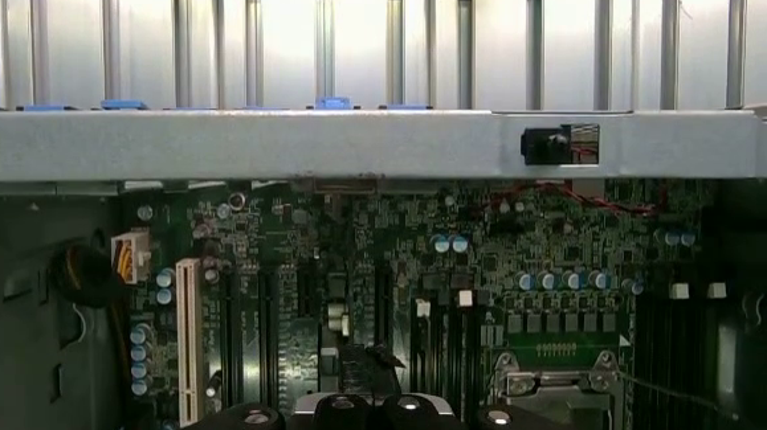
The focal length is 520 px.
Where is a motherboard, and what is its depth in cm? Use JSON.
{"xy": [494, 290], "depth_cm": 28.2}
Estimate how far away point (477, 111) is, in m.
0.128
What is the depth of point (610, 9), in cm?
29.8
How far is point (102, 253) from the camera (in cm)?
26.1
